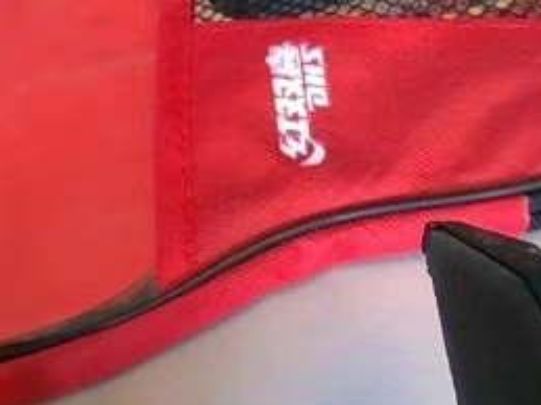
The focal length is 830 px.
i need the depth for the surface at [412, 153]
I need it in millimeters. Number only. Answer: 211
i need the depth for the surface at [512, 297]
I need it in millimeters. Number only. Answer: 102
i need the depth for the surface at [191, 287]
I need it in millimeters. Number only. Answer: 199
